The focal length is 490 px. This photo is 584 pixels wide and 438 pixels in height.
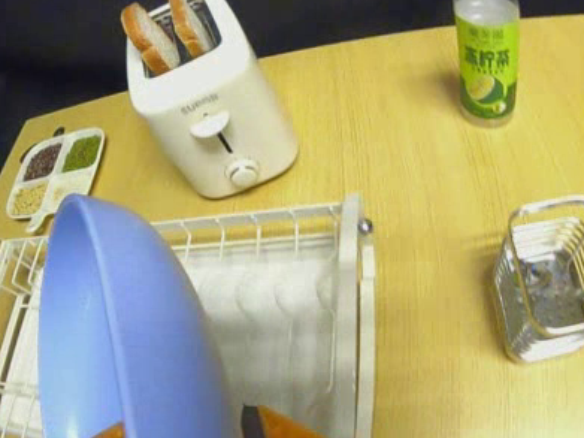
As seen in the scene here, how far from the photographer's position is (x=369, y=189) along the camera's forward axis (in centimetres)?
48.4

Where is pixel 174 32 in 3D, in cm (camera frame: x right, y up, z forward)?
(-11.8, 22.7, 47.0)

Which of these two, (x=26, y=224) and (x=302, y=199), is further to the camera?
(x=26, y=224)

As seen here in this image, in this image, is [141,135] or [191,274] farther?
[141,135]

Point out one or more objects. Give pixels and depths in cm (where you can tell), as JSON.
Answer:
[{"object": "white dish rack", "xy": [287, 292], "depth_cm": 42.6}, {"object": "blue plate", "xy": [138, 380]}, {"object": "wire basket", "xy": [556, 275]}]

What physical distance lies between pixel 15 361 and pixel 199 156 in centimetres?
32.2

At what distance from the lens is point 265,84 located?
439mm

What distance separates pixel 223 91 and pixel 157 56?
3.63 inches

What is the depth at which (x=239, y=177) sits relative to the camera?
0.492 meters

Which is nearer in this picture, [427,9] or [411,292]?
[411,292]

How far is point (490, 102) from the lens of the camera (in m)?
0.455

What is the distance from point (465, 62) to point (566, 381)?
336 millimetres

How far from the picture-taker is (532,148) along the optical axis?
457mm

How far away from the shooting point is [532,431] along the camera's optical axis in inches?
11.95

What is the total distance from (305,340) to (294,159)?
0.221 m

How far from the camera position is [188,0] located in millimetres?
510

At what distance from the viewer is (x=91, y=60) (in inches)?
28.47

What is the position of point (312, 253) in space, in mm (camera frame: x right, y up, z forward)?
(20, -36, 445)
